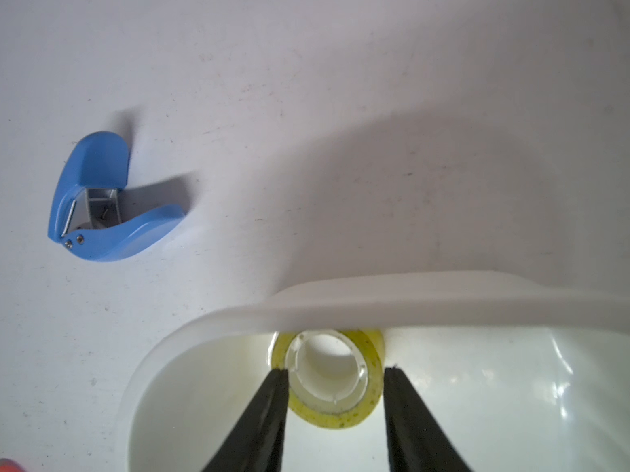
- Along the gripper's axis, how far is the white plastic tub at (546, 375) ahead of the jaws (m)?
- 0.011 metres
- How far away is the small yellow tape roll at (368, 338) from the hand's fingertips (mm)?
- 20 millimetres
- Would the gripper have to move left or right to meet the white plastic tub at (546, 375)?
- right
